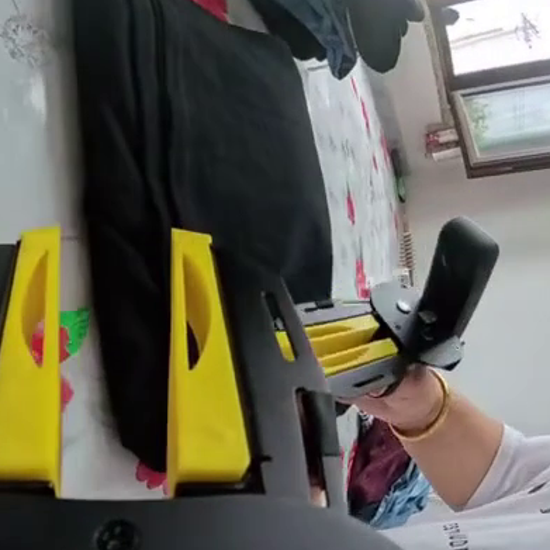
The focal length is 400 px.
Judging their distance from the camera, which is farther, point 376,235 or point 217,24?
point 376,235

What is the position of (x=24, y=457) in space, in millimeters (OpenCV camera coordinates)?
(-40, 34, 55)

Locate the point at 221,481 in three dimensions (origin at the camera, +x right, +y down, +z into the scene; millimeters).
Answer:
(-7, 37, 67)

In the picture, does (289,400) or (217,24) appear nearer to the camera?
(289,400)

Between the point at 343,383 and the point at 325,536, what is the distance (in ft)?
0.54

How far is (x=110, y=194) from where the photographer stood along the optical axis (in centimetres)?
18.5

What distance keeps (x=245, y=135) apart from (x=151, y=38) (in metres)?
0.11

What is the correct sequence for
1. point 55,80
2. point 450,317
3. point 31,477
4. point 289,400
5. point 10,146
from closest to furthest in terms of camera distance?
point 31,477 < point 289,400 < point 10,146 < point 55,80 < point 450,317

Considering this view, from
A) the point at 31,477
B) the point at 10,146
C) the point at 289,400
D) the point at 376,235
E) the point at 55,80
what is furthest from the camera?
the point at 376,235

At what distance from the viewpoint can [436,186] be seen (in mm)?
2353

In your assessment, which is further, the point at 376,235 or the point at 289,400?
the point at 376,235

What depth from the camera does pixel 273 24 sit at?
0.49 meters

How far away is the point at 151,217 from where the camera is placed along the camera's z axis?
0.20 meters

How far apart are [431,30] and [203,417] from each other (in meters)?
2.07

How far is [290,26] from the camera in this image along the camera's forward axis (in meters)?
0.49

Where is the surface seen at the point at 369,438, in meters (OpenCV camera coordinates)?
(0.255, 0.399, 0.974)

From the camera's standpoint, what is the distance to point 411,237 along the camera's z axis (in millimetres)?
2312

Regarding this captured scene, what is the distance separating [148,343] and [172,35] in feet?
0.62

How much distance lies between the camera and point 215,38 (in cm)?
27.0

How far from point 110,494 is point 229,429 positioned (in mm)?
178

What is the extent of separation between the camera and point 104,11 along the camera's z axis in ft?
0.57

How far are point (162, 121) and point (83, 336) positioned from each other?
0.13 meters

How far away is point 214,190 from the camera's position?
0.836 feet
